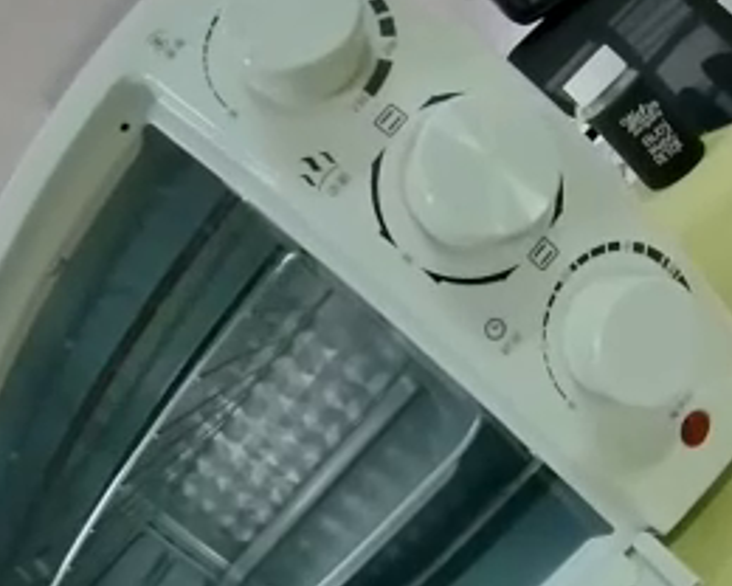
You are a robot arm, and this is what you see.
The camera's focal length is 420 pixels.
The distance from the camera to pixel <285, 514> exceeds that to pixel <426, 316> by 0.26 metres.
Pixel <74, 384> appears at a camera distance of 0.19 metres.
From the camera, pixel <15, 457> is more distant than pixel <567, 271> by 0.05 metres.
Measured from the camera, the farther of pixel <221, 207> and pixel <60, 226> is pixel <221, 207>.
